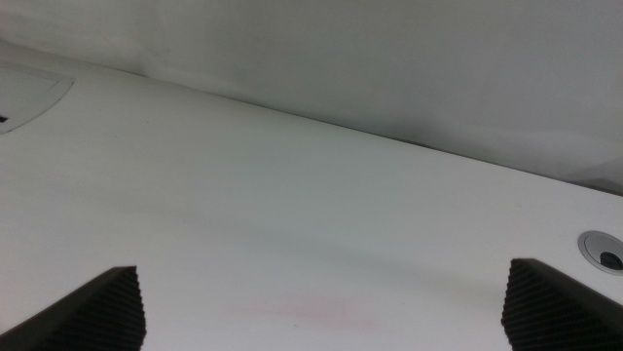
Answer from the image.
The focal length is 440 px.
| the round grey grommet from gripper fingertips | 44.1 centimetres |
